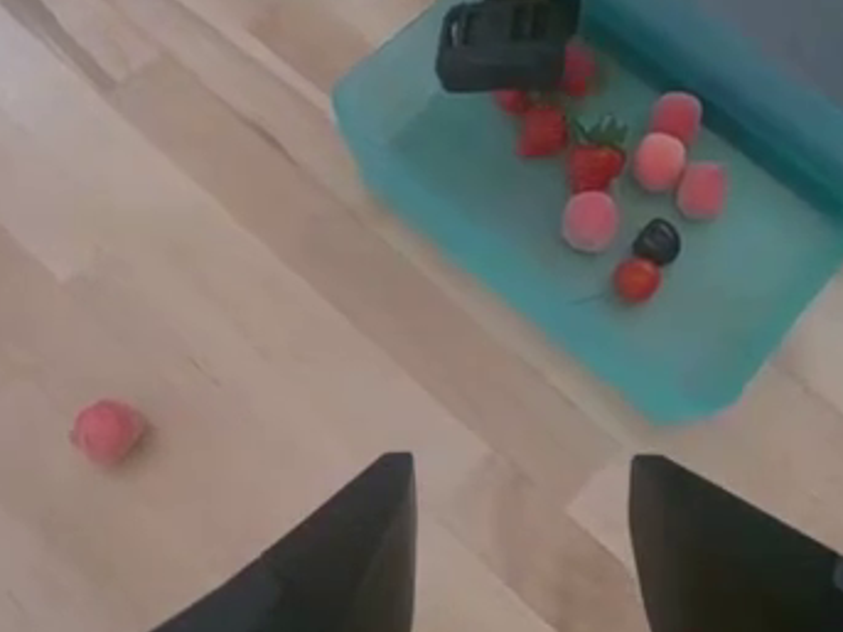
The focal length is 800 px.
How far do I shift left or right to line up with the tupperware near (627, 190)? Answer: 3.2 inches to the right.
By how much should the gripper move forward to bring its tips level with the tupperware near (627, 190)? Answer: Approximately 15.1 inches.
